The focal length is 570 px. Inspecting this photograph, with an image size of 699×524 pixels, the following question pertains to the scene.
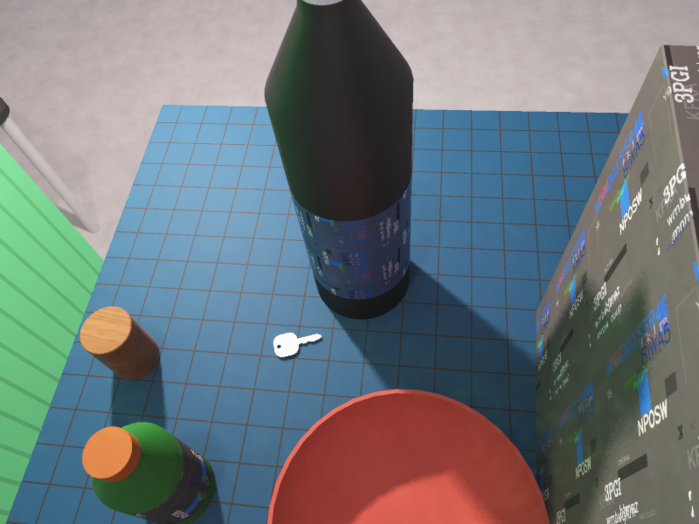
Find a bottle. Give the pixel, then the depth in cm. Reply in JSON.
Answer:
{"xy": [148, 473], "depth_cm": 35.3}

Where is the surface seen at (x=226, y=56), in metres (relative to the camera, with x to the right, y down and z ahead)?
(-0.416, -0.698, 1.924)

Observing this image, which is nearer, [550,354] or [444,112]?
[550,354]

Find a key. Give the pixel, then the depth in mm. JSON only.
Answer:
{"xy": [291, 343], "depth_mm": 501}

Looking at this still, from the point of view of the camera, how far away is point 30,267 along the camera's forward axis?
34.07 inches

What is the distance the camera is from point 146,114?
71.29 inches

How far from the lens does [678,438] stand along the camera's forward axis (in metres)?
0.202

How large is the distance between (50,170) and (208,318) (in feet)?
3.499

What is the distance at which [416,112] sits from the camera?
2.080ft

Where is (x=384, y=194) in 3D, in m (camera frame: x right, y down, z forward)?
(0.023, -0.043, 0.364)

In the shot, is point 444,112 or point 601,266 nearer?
point 601,266

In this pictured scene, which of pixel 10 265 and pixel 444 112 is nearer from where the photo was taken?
pixel 444 112

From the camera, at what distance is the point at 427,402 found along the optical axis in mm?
425

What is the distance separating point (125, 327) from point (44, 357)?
559 mm

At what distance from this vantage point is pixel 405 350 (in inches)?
19.36

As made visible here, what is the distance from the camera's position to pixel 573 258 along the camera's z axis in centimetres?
38.2

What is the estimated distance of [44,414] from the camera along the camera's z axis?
0.918 m

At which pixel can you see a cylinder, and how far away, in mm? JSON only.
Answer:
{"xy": [120, 343], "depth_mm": 448}

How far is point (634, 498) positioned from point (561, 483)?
0.419ft

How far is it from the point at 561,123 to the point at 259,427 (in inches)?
17.23
